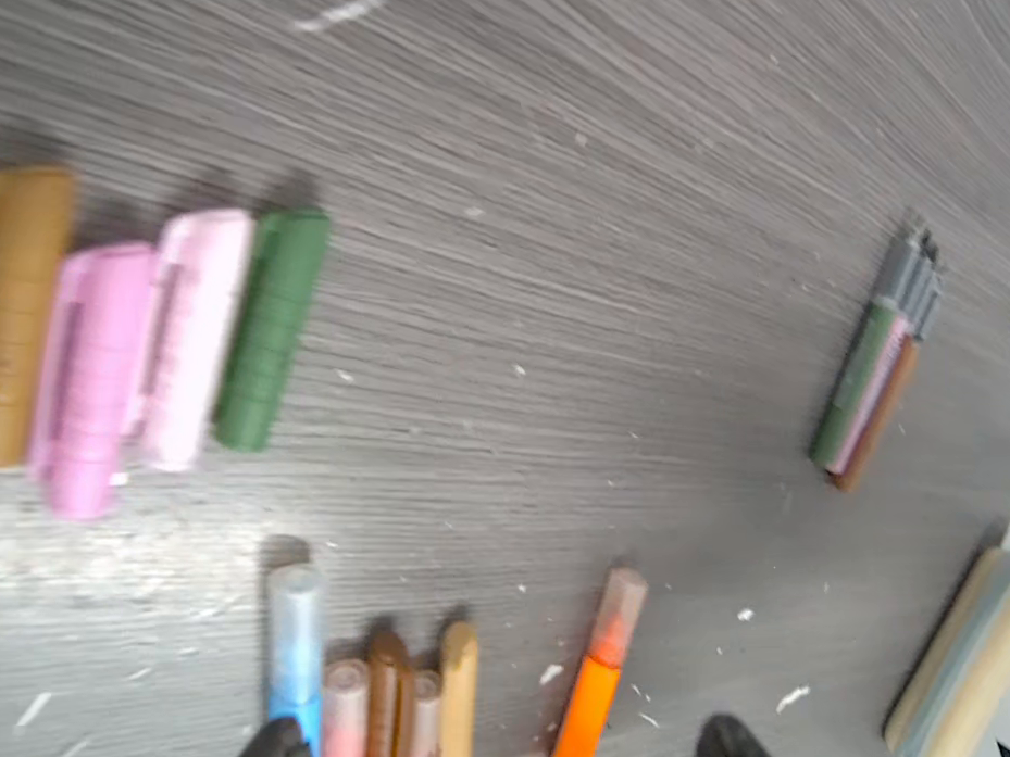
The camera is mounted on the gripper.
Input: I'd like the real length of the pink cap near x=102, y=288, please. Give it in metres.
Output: 0.06 meters
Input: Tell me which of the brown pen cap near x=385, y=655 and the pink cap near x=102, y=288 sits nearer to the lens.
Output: the pink cap
